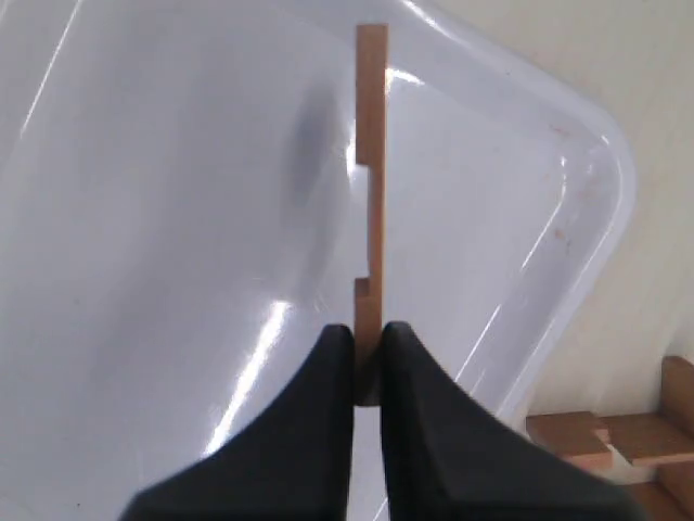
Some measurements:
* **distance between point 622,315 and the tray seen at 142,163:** 0.168 meters.
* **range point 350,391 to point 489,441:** 0.032 meters.
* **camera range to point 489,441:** 0.070 meters.
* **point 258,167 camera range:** 0.166 meters.
